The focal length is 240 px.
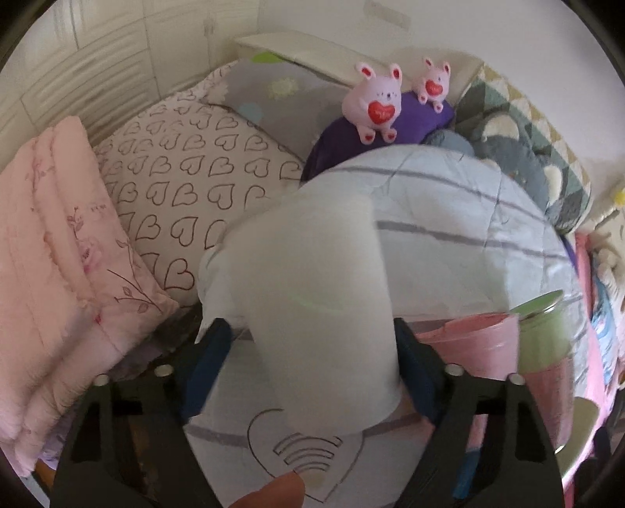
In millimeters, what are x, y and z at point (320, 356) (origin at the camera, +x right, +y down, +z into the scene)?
(5, 37, 84)

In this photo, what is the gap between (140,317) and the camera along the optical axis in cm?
37.5

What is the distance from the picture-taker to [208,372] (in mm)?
81

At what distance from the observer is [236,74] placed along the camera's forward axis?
759 mm

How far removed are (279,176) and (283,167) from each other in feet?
0.128

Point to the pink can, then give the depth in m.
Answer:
(477,348), 0.079 m

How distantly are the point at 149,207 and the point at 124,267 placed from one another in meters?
0.299

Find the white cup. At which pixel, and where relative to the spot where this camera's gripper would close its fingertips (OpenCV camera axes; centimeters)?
(316, 297), offset (0.4, -2.0, -4.7)

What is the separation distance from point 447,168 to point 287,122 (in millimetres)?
653

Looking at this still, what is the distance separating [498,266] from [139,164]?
3.214ft

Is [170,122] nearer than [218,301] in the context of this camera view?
No

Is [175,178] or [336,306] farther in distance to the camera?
[175,178]

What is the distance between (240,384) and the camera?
10.9 centimetres

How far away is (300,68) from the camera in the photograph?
75.1 cm

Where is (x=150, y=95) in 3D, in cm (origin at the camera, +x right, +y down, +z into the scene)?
(-99.0, -101.8, 101.2)

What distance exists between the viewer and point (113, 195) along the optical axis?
1.981 ft

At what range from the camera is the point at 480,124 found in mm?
554

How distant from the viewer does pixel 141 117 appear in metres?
0.763

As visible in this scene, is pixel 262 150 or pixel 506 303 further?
pixel 262 150

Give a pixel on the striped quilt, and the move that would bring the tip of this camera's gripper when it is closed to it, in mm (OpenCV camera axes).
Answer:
(469, 250), offset (135, -40, 38)
